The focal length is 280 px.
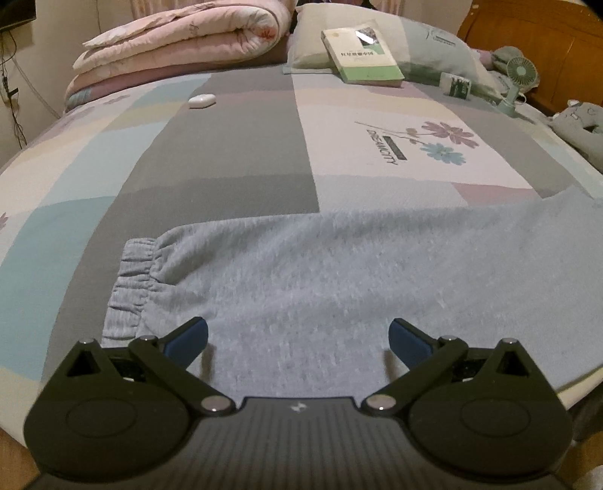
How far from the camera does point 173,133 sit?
39.3cm

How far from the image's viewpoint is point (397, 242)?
0.222 meters

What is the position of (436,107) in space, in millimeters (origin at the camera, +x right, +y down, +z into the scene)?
(311, -330, 515)

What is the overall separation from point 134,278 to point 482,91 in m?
0.982

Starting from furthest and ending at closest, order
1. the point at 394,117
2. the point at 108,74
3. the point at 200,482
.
the point at 108,74 > the point at 394,117 > the point at 200,482

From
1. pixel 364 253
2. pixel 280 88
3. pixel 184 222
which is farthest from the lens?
pixel 280 88

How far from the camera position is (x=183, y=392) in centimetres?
6.3

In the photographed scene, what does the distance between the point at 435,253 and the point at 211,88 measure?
0.638m

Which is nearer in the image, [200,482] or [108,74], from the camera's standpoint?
[200,482]

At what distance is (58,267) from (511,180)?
0.589 metres

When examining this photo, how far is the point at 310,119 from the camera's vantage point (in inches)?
16.17

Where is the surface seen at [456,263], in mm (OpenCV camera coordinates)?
(132, 8, 208)

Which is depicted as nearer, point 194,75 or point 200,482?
point 200,482

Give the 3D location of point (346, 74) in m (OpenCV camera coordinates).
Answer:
(0.120, -0.452, 0.596)

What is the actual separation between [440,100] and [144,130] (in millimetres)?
675

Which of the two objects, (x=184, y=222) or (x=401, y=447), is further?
(x=184, y=222)

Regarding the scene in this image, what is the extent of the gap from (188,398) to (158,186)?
0.291 meters

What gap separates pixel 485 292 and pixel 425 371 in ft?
0.530

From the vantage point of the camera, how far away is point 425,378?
0.225 feet

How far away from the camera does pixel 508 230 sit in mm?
233

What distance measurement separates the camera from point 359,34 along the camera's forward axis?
611mm

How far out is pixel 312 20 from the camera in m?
0.665

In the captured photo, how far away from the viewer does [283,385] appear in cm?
14.9
